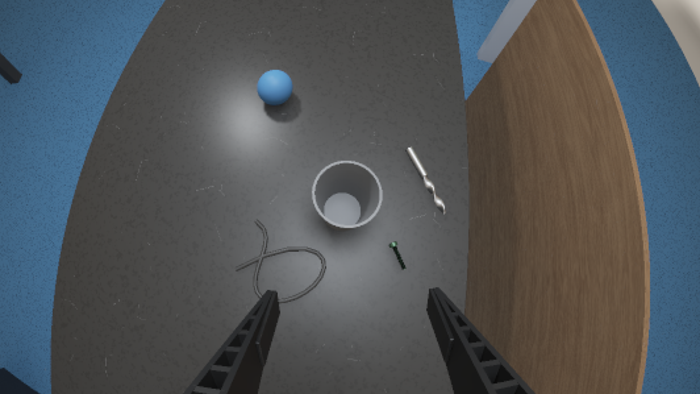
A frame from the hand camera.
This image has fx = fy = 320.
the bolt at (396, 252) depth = 431 millimeters
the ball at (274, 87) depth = 442 millimeters
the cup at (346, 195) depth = 452 millimeters
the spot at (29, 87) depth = 1186 millimeters
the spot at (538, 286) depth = 658 millimeters
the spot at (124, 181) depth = 427 millimeters
